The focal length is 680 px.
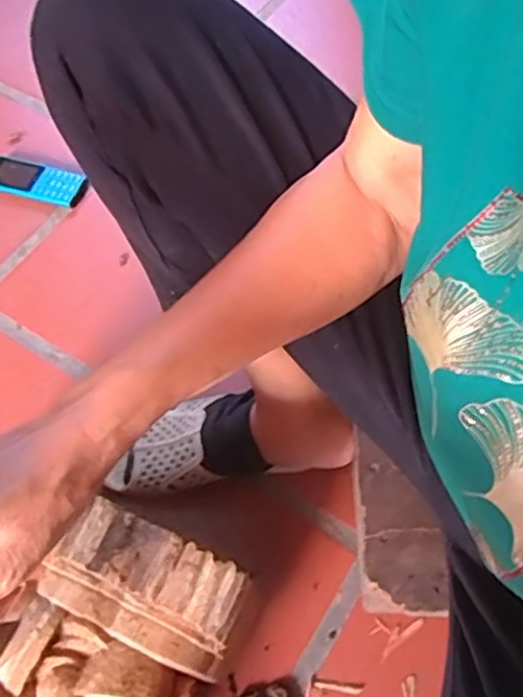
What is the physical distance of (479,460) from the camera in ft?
1.00

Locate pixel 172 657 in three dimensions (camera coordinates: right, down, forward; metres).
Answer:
(-0.052, 0.184, 0.413)

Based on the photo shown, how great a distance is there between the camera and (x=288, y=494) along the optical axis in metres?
0.65

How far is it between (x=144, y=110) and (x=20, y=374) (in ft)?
1.51

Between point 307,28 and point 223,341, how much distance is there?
0.82 metres

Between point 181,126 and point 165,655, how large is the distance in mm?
307

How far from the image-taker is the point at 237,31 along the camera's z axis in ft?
1.27

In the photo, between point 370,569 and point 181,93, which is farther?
point 370,569

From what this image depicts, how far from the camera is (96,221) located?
0.83m

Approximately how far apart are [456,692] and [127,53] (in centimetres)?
37.3

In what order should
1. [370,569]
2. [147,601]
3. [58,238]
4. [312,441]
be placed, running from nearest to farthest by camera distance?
[147,601] → [370,569] → [312,441] → [58,238]

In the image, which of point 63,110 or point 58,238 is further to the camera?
point 58,238

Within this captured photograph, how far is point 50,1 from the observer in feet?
1.23

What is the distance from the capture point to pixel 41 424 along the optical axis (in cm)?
33.5

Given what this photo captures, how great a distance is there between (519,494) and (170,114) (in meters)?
0.26

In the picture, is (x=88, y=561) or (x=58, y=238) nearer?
(x=88, y=561)

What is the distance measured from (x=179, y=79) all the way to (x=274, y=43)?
0.07m

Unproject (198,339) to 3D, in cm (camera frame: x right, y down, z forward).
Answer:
(-3.2, -0.5, 35.1)

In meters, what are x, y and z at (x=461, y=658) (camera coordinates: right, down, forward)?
(0.105, 0.163, 0.359)

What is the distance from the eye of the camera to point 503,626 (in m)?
0.36

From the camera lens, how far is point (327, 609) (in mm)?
602

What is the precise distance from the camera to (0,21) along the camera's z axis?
40.52 inches

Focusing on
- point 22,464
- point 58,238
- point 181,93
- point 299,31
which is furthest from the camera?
point 299,31
